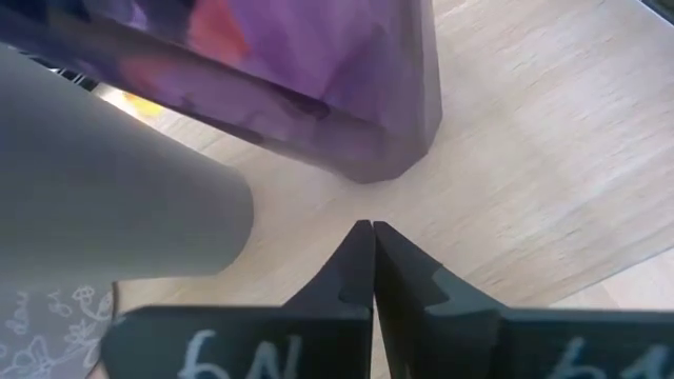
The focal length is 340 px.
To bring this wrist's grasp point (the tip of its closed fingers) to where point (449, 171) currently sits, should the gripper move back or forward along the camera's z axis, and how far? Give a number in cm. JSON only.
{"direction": "forward", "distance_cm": 2.4}

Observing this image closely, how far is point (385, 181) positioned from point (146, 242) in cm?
9.4

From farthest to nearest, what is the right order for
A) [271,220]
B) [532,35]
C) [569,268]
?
[271,220], [532,35], [569,268]

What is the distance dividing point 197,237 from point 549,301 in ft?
0.431

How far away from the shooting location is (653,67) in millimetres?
113

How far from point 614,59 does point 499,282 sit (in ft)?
0.291

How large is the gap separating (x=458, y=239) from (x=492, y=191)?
2.2 cm

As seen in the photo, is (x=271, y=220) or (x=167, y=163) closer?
(x=167, y=163)

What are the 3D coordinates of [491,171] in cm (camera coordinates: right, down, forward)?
(5.8, -0.6, 12.6)

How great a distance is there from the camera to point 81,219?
3.86 inches

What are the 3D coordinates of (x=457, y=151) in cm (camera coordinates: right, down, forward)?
(4.8, -1.5, 13.3)

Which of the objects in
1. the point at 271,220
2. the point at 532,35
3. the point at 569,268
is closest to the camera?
the point at 569,268

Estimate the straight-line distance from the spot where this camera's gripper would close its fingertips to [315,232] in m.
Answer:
0.045

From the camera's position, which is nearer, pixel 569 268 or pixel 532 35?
pixel 569 268

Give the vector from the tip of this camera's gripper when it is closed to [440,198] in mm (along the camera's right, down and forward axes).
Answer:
(30, -14, 22)

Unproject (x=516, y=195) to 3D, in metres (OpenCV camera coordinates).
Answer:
(0.065, 0.003, 0.121)

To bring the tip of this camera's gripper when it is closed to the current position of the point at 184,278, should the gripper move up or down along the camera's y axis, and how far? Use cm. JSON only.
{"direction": "down", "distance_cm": 2.8}

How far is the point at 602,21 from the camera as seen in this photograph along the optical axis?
123 mm

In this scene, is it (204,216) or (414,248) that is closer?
(414,248)

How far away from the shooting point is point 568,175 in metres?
0.115

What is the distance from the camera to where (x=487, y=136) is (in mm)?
130

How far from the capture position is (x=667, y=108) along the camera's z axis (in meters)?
0.109

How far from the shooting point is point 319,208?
0.152 meters

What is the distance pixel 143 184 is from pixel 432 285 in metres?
0.100

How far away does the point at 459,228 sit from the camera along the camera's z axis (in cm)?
12.6

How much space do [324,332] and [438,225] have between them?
0.104 m

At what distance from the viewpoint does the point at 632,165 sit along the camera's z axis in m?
0.108
